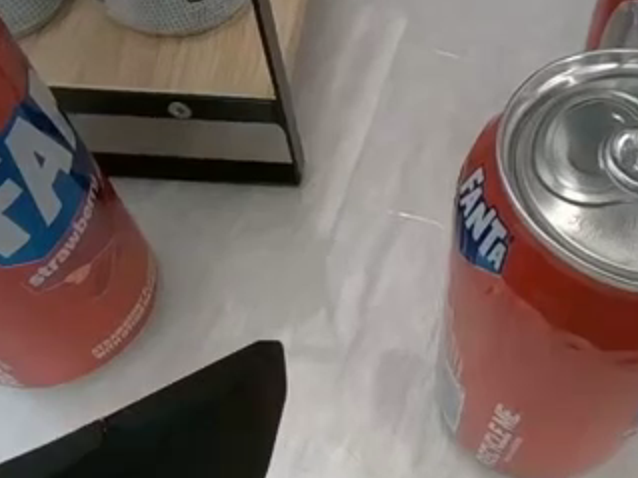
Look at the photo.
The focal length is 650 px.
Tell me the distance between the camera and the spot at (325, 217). Estimated at 25.4 centimeters.
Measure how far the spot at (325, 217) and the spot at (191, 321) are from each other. Looks like 6.1 centimeters.
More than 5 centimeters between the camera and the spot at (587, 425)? yes
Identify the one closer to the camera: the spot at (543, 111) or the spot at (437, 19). That's the spot at (543, 111).
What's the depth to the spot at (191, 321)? 23.6 centimeters, roughly.
